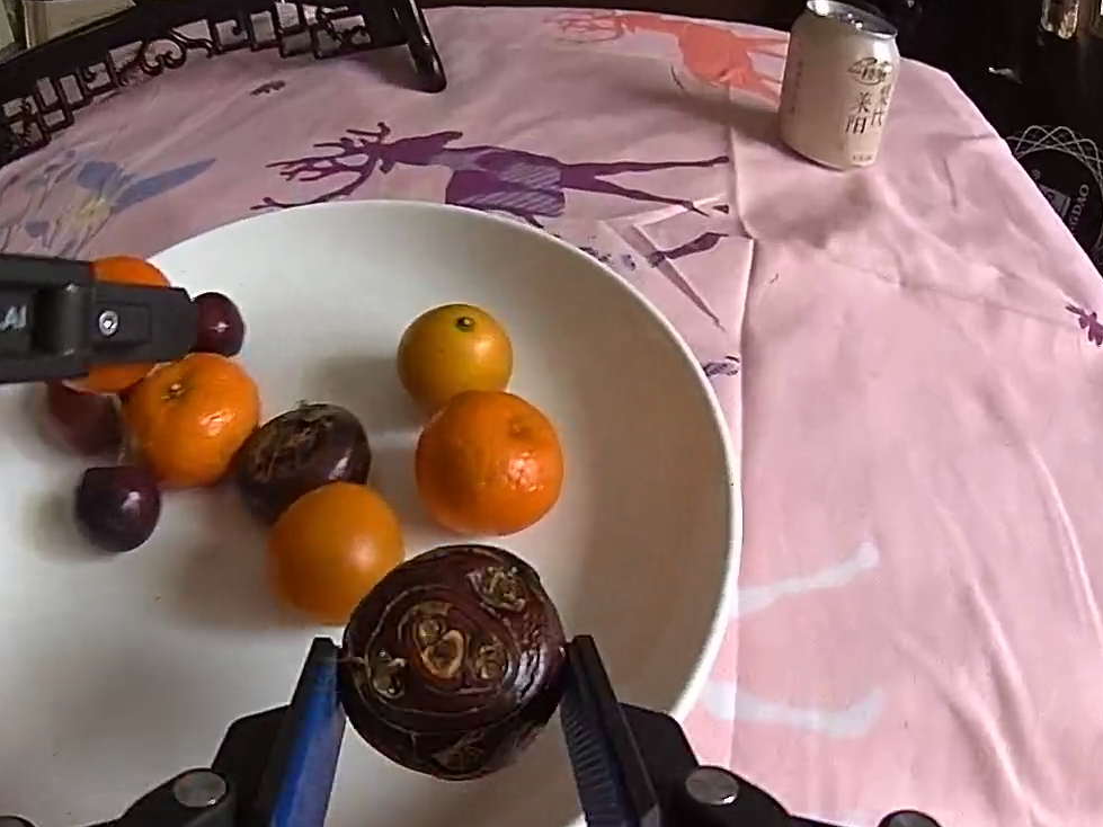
(1) Jaw opening for the dark passion fruit near (453, 660) (millimeters)? No need to be exact. Return JSON.
Solution: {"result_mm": 41}
(2) What is the distance between the camera and the dark passion fruit near (453, 660) (millimeters)? No need to be exact. Return JSON.
Solution: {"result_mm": 108}
